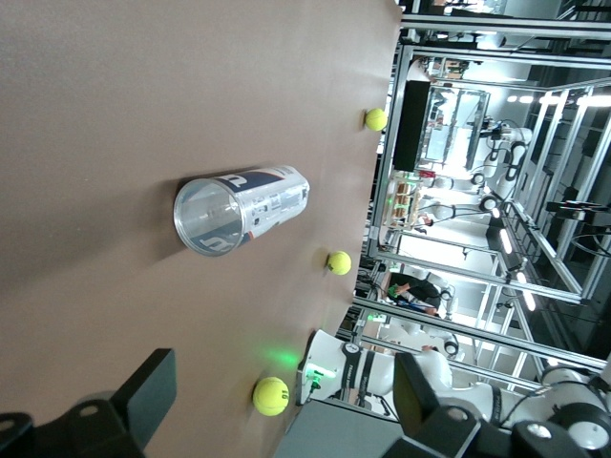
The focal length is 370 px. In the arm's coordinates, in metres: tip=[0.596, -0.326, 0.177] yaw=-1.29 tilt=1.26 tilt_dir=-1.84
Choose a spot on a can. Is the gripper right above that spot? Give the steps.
Can: pixel (240, 208)
Spot straight below the gripper: (4, 282)
Error right in the image ≈ 0.165 m
Error up in the image ≈ -0.031 m, ignoring height (the point only appears above the landing spot because of the viewpoint)
Image right, in the arm's axes = (cos(yaw), sin(yaw)) = (cos(-1.29), sin(-1.29)) = (0.277, -0.961)
Image up, in the arm's axes = (-sin(yaw), cos(yaw)) = (0.961, 0.277)
Move = error right * image right + error up * image up = 0.165 * (0.277, -0.961) + (-0.031) * (0.961, 0.277) = (0.016, -0.167) m
Goal = tip + move = (0.596, -0.326) + (0.016, -0.167) = (0.612, -0.493) m
Length of the move = sqrt(0.016^2 + (-0.167)^2) = 0.168 m
Lined up (within 0.02 m)? 0.168 >= 0.02, so no
